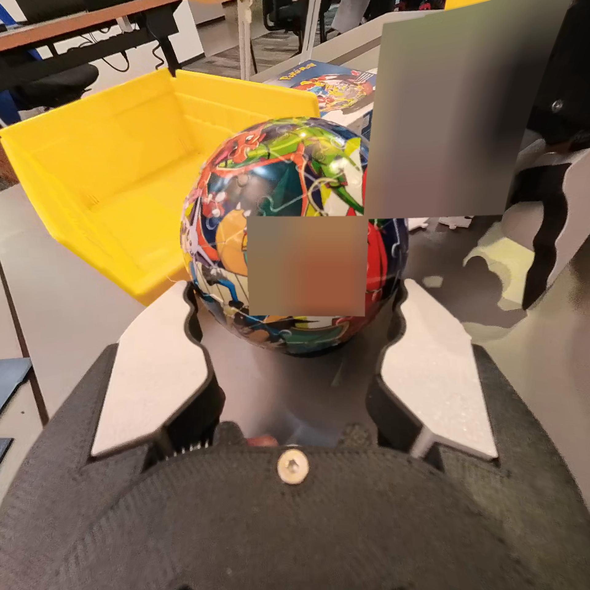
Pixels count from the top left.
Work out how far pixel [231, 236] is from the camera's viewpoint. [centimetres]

About 9.2 cm.

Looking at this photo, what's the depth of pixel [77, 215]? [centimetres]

22.8 cm from the camera.

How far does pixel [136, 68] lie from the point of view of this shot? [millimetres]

It's 3334 mm away.

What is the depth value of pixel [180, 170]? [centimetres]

Somewhere near 37.5 cm.

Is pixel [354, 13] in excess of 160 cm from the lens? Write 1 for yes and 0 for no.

1

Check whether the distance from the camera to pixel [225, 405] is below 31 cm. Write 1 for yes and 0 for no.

1

